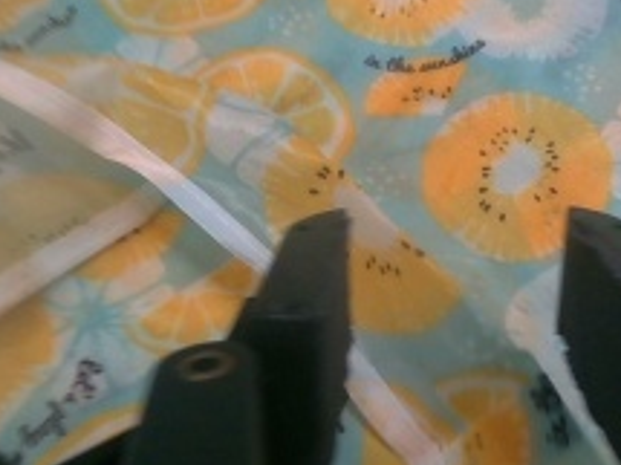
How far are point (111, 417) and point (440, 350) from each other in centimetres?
7.2

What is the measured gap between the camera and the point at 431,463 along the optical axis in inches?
5.03

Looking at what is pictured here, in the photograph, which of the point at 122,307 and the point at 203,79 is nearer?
the point at 122,307

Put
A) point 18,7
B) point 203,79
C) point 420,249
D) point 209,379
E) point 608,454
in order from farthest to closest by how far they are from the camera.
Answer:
point 18,7 → point 203,79 → point 420,249 → point 608,454 → point 209,379

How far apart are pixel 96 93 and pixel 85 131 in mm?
13

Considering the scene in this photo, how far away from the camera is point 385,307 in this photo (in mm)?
143

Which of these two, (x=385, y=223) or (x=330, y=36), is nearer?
(x=385, y=223)

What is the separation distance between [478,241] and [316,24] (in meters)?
0.08

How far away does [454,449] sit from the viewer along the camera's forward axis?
0.13 metres

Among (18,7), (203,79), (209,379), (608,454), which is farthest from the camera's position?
(18,7)

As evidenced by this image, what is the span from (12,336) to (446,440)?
0.331 feet

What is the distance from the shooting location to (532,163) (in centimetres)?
15.2

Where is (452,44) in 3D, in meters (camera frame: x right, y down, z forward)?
(0.040, -0.053, 0.173)

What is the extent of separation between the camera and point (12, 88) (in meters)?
0.18

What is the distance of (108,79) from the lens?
0.18m

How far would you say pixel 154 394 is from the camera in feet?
0.23

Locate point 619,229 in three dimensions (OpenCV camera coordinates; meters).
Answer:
(0.046, 0.000, 0.089)

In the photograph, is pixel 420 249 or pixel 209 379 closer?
pixel 209 379

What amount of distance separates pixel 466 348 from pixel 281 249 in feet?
0.20

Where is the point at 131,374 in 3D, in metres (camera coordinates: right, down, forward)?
(-0.039, 0.031, 0.146)

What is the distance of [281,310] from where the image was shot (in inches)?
3.01

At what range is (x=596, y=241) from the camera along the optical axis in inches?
3.38

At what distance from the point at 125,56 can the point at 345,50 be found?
2.51 inches
